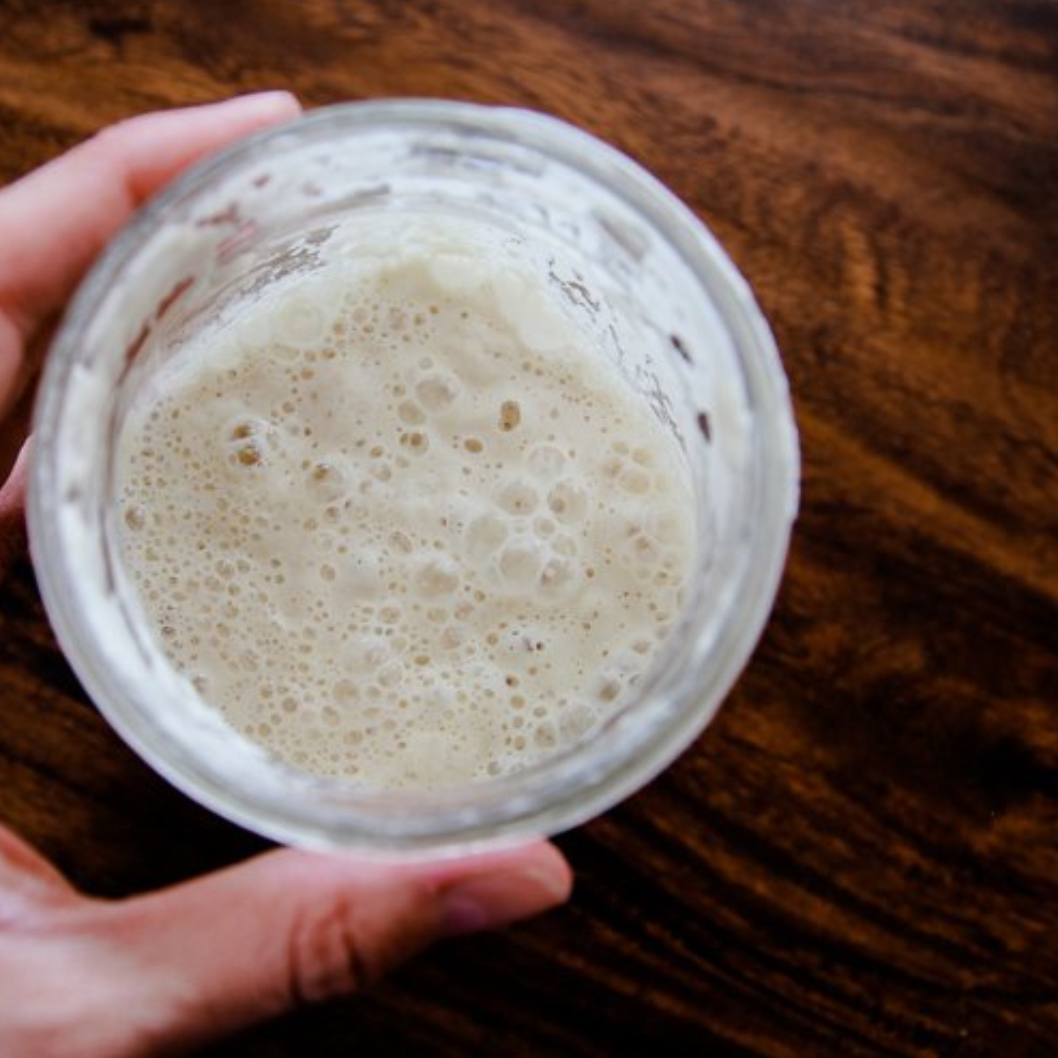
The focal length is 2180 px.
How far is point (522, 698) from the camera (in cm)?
26.4
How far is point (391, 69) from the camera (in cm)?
31.7
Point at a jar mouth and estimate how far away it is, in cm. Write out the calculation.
Pixel: (241, 762)
Opposite edges: (41, 576), (795, 453)
Size in pixels = sqrt((795 - 41)^2 + (576 - 453)^2) = 764 px
Real size: about 8.4 cm
Distance from the camera = focal length * real size / size in pixels = 2180 * 8.4 / 764 = 24.0 cm
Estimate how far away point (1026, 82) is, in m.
0.325
